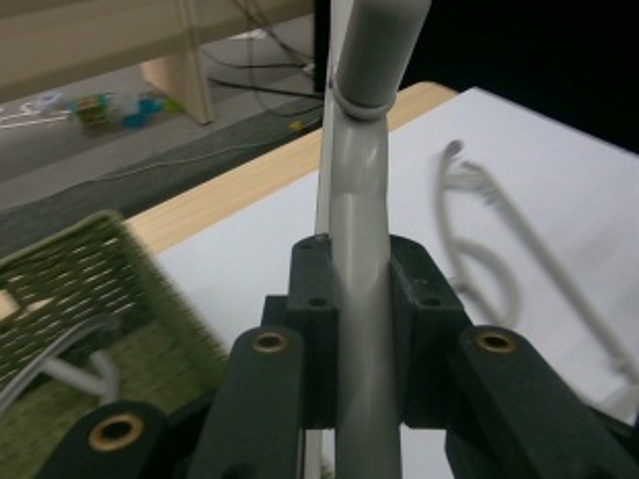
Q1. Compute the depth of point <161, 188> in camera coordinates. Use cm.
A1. Approximately 156.4 cm.

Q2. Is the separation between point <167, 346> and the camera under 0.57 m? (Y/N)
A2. Y.

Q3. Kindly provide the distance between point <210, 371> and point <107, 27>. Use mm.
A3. Around 1450 mm.

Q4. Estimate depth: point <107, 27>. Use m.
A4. Around 1.396 m.

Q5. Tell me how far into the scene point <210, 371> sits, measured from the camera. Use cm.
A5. 31.2 cm.

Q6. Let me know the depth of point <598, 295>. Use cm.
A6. Close to 43.3 cm.

